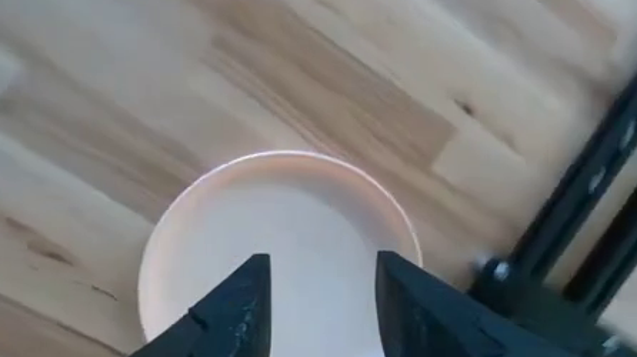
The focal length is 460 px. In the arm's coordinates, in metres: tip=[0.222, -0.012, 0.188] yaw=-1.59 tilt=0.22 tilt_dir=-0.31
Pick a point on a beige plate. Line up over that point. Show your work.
Beige plate: at (292, 206)
Going straight down, the gripper lands at: (279, 177)
Error right in the image ≈ 0.008 m
Error up in the image ≈ -0.020 m
Image right, in the arm's axes = (cos(yaw), sin(yaw)) = (cos(-1.59), sin(-1.59)) = (-0.019, -1.000)
Image up, in the arm's axes = (-sin(yaw), cos(yaw)) = (1.000, -0.019)
Move = error right × image right + error up × image up = 0.008 × (-0.019, -1.000) + (-0.020) × (1.000, -0.019) = (-0.020, -0.008) m
Goal = tip + move = (0.222, -0.012) + (-0.020, -0.008) = (0.202, -0.020) m
Distance to move = √((-0.020)² + (-0.008)²) = 0.022 m
Lined up before moving (within 0.02 m)? 0.022 ≥ 0.02, so no
